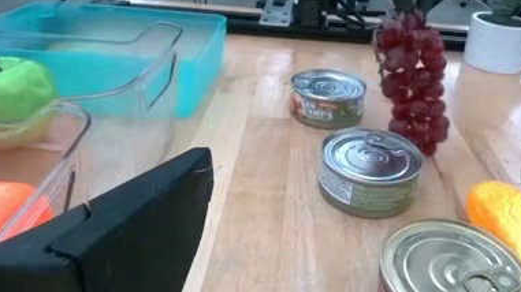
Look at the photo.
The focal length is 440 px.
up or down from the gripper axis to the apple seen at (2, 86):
Down.
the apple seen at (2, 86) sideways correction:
Left by 0.279 m.
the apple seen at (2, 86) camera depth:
0.362 m.
